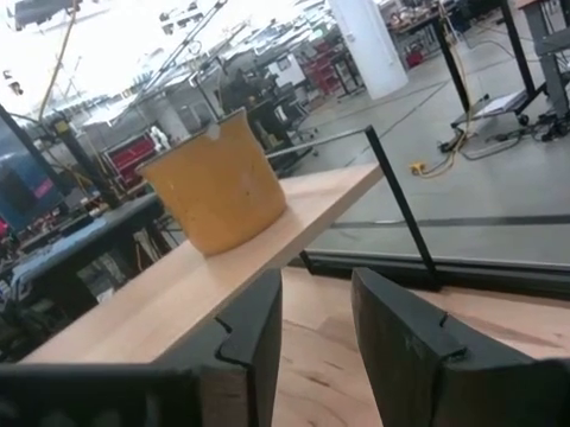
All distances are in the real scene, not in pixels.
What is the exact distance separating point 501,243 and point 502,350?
190.8 centimetres

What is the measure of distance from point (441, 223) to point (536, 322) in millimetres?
1967

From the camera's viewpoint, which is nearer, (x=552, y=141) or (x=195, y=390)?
(x=195, y=390)

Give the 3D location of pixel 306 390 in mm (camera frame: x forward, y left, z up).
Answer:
(344, -20, -160)

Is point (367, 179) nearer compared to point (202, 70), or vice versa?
point (367, 179)

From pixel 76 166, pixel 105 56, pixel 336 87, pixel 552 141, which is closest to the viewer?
pixel 76 166

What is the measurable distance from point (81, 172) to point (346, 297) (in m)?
1.39

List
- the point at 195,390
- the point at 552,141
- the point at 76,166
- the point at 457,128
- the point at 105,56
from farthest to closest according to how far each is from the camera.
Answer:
the point at 105,56, the point at 457,128, the point at 552,141, the point at 76,166, the point at 195,390

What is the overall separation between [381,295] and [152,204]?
1117 millimetres

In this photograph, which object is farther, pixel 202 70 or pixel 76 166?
pixel 202 70

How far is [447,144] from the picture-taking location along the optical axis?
9.938ft

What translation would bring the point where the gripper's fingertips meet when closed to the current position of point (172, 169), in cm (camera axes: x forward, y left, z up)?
(19.2, 9.7, 5.4)

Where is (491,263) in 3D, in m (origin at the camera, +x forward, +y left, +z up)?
(0.348, -0.186, -0.046)

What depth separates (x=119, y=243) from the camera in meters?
1.05

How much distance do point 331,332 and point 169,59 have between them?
13.768 feet

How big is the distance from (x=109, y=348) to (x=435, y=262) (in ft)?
0.98

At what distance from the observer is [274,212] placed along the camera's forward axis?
33.8 centimetres

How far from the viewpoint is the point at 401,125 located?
379.5cm

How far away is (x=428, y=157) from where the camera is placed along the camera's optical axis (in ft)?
9.89

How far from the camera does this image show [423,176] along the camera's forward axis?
283.2 centimetres

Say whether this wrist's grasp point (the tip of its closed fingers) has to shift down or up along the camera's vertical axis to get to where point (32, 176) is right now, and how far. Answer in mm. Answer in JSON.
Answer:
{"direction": "up", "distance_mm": 109}

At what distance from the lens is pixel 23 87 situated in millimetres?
3245

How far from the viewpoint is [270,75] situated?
4324mm

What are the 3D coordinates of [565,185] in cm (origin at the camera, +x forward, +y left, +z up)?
(188.2, -137.1, 13.6)

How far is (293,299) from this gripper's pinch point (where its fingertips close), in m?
0.41

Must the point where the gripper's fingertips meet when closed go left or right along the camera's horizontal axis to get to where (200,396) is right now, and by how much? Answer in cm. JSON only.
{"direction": "left", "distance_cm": 1.7}

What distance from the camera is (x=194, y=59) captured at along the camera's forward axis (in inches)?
161.48
